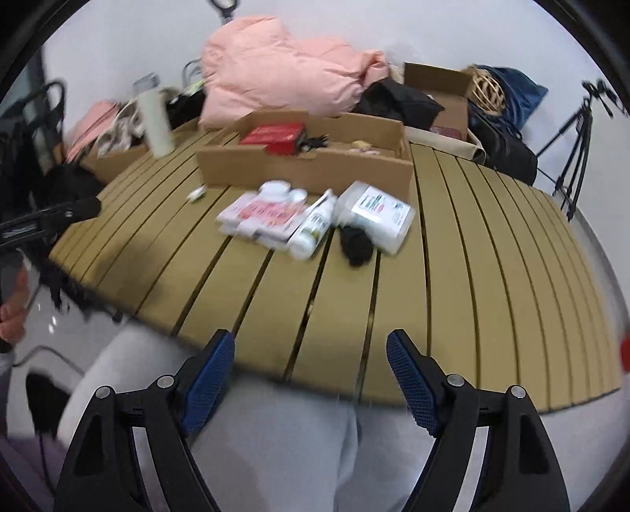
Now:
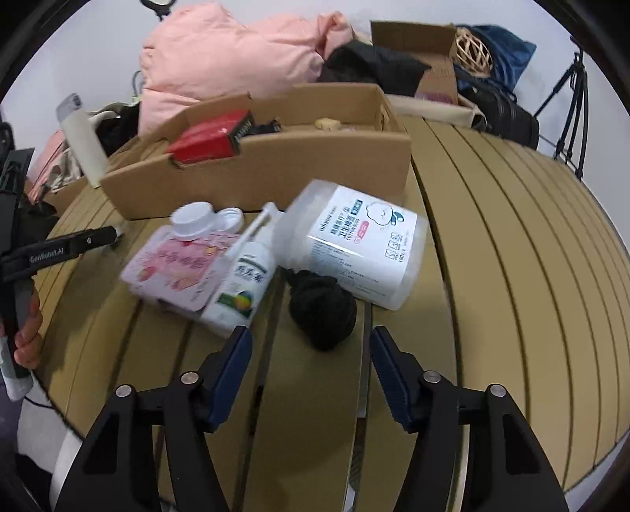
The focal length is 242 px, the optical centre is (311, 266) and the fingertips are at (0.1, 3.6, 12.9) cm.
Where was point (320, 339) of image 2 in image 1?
[353, 259]
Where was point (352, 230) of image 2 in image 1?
[375, 208]
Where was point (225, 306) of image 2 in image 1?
[306, 234]
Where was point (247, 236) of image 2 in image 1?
[316, 204]
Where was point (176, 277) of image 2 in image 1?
[269, 220]
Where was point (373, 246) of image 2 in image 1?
[385, 216]
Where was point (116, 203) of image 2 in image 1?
[203, 172]
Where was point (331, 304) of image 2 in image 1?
[361, 240]
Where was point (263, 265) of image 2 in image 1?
[326, 219]
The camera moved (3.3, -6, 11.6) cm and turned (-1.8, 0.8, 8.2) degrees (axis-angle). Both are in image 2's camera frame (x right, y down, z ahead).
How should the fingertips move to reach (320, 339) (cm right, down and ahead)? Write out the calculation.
Match in image 1: (353, 259)
Lens distortion: small
Corrected for the turn = (353, 259) rotated by (1.8, -0.8, -8.2) degrees = (348, 246)
Parallax in y = 246 - 339 = -93 px
Pixels from centre = 246 - 266 = -20 px
Depth = (focal length × move down - pixels from centre × move ahead) / parallax = (242 × (-6) - (-20) × 11.6) / (-93) = (-1452 - (-232)) / (-93) = -1220 / (-93) = 13.1 cm
Right of the camera = (x - centre x) × depth / focal length = (320 - 311) × 13.1 / 242 = 0.5 cm
Down from the camera = (y - centre y) × depth / focal length = (339 - 266) × 13.1 / 242 = 4.0 cm
Offset = (right, down, depth) - fingertips = (0.5, 4.0, 13.1) - (0.1, 3.6, 12.9) = (0.4, 0.4, 0.2) cm
Between the fingers? yes
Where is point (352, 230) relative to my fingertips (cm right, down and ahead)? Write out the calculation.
Match in image 1: (375, 208)
Lens distortion: too large to triangulate
Depth by eye ≈ 12.7 cm
Right of the camera = (x - centre x) × depth / focal length = (352 - 311) × 12.7 / 242 = 2.2 cm
Down from the camera = (y - centre y) × depth / focal length = (230 - 266) × 12.7 / 242 = -1.9 cm
Offset = (right, down, depth) - fingertips = (2.2, -1.9, 12.7) - (0.1, 3.6, 12.9) = (2.1, -5.5, -0.2) cm
Between the fingers? no
